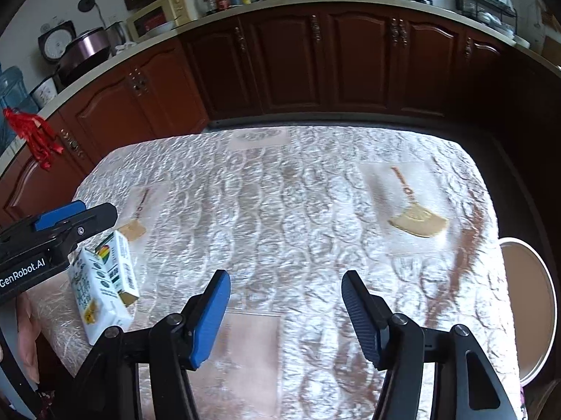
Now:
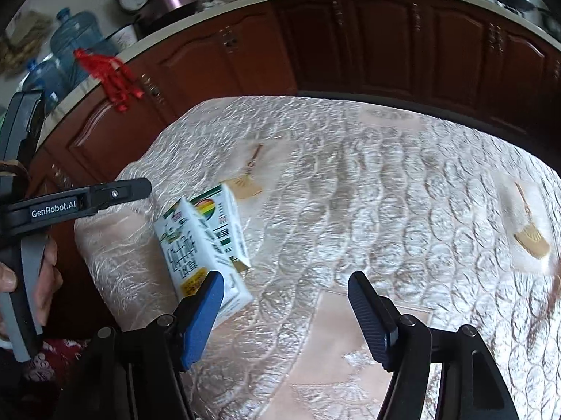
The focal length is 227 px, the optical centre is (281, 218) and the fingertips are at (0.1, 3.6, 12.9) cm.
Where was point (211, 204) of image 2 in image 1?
[107, 249]
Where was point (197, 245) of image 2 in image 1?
[90, 283]
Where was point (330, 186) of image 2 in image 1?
[195, 217]
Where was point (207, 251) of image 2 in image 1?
[95, 286]
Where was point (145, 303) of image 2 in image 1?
[70, 335]
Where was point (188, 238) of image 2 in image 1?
[85, 278]
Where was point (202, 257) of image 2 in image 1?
[92, 291]
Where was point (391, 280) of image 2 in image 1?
[242, 291]
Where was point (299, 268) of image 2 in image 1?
[170, 292]
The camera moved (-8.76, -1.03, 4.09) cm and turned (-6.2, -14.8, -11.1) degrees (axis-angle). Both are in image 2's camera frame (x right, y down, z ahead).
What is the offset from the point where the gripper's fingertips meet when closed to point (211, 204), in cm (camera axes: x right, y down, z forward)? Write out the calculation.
In image 1: (107, 249)
Lens distortion: too large to triangulate
Depth ≈ 24.8 cm
Right of the camera ≈ -8.0 cm
Down from the camera ≈ -1.6 cm
From the fingertips = (right, down, depth) - fingertips = (-8.0, -1.6, 24.8) - (0.1, 3.6, 12.9) = (-8.1, -5.2, 11.9) cm
Between the fingers? no
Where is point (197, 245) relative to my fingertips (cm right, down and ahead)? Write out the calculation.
In image 1: (90, 283)
Lens distortion: too large to triangulate
Depth ≈ 17.1 cm
Right of the camera ≈ -6.7 cm
Down from the camera ≈ 2.2 cm
From the fingertips = (right, down, depth) - fingertips = (-6.7, 2.2, 17.1) - (0.1, 3.6, 12.9) = (-6.8, -1.4, 4.2) cm
Between the fingers? no
